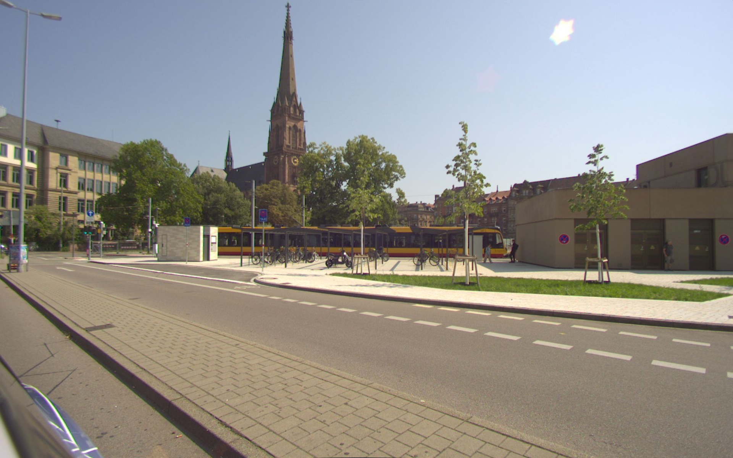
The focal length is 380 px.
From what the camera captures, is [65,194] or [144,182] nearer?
[144,182]

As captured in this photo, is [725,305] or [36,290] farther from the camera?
[36,290]

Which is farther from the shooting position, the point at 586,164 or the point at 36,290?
the point at 586,164

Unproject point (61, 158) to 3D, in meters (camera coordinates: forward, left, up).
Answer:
(74.79, 58.83, 13.22)

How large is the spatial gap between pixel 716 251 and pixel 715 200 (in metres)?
2.75

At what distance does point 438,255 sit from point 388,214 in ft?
118

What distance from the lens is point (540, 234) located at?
25079 mm

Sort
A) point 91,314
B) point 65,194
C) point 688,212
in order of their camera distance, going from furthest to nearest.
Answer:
point 65,194, point 688,212, point 91,314

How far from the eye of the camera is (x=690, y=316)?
765 centimetres

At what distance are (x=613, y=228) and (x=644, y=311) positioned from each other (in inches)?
624

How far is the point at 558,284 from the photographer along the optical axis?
51.6ft

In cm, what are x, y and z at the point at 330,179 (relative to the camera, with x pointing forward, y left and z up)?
(7385, 585, 901)

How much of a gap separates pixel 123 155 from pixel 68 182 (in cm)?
1421

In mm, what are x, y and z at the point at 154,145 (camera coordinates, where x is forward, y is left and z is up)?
(72158, 39206, 15038)

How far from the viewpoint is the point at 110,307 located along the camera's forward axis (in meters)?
8.15

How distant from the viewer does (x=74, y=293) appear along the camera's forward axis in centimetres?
1064

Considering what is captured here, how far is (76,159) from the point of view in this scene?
77337 millimetres

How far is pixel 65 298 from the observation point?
9.67 metres

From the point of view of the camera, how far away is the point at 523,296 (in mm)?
10928

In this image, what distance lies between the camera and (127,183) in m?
77.2

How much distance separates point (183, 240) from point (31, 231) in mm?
53173

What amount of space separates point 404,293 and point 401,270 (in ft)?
41.9

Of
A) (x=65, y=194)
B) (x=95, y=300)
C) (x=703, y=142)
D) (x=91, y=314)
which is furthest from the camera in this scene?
(x=65, y=194)
